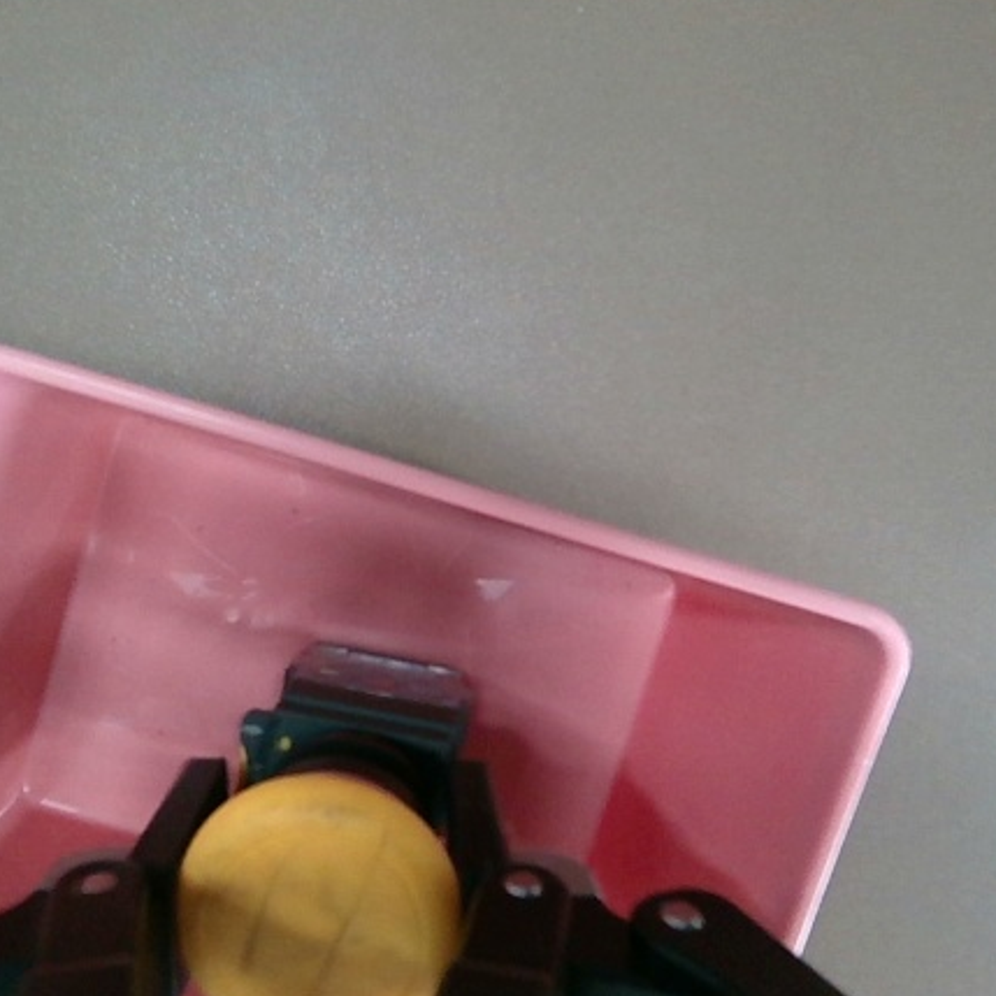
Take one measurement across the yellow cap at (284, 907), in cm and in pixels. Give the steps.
True size ≈ 3.7 cm
Edge pixels: (177, 907), (458, 907)
Size in the image = 458 - 177 = 281 px
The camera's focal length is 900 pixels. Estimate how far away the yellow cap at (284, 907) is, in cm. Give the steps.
Distance from the camera = focal length · true size / size in the image = 900 · 3.7 / 281 = 11.9 cm
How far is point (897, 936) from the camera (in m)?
0.214
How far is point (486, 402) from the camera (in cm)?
19.5
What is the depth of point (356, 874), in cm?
11.7
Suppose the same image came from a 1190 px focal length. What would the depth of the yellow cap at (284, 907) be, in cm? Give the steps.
Distance from the camera = focal length · true size / size in the image = 1190 · 3.7 / 281 = 15.7 cm
